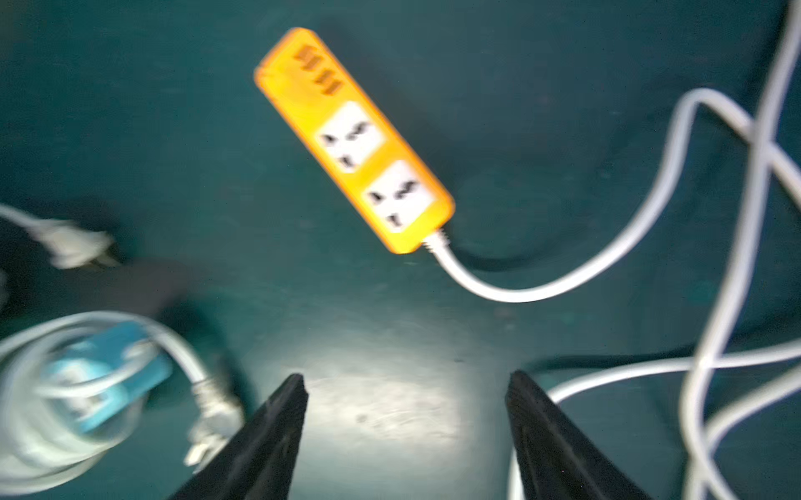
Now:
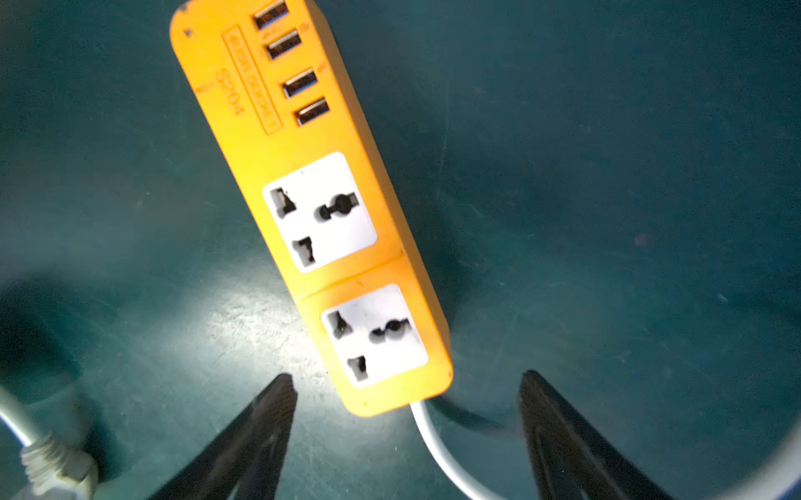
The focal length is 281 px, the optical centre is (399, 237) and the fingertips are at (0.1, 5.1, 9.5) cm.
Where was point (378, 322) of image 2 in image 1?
[397, 186]
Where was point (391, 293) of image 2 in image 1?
[399, 166]
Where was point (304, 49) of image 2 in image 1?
[320, 61]
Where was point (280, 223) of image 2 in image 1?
[328, 149]
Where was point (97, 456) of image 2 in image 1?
[242, 399]
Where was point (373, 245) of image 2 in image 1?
[381, 143]
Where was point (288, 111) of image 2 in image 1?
[319, 92]
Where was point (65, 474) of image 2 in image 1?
[226, 400]
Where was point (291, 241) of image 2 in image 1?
[336, 158]
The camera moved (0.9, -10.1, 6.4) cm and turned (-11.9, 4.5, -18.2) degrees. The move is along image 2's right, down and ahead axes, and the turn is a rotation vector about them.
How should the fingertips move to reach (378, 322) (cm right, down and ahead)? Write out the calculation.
Match in image 1: (397, 186)
Lens distortion: small
With the camera's turn undone = (397, 186) rotated by (11.9, -4.5, 18.2) degrees = (401, 122)
Disparity in y = 122 − 322 = -200 px
Pixels from centre = 122 − 237 = -115 px
Depth = (focal length × move down − pixels from centre × move ahead) / disparity = (281 × (-10.1) − (-115) × 6.4) / (-200) = (-2838.1 − (-736)) / (-200) = -2102.1 / (-200) = 10.5 cm
Right of the camera ≈ -0.8 cm
Down from the camera ≈ 3.0 cm
From the fingertips = (right, down, depth) − fingertips = (-0.8, 3.0, 10.5) − (0.1, 5.1, 9.5) = (-0.9, -2.1, 1.0) cm
Between the fingers? no
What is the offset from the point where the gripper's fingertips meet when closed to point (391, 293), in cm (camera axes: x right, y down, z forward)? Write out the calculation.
Match in image 1: (399, 166)
Lens distortion: small
With the camera's turn undone = (399, 166) rotated by (11.9, -4.5, 18.2) degrees = (410, 101)
Disparity in y = 101 − 293 = -192 px
Pixels from centre = 101 − 237 = -136 px
Depth = (focal length × move down − pixels from centre × move ahead) / disparity = (281 × (-10.1) − (-136) × 6.4) / (-192) = (-2838.1 − (-870.4)) / (-192) = -1967.7 / (-192) = 10.2 cm
Right of the camera ≈ -0.3 cm
Down from the camera ≈ 1.9 cm
From the fingertips = (right, down, depth) − fingertips = (-0.3, 1.9, 10.2) − (0.1, 5.1, 9.5) = (-0.4, -3.2, 0.7) cm
Between the fingers? no
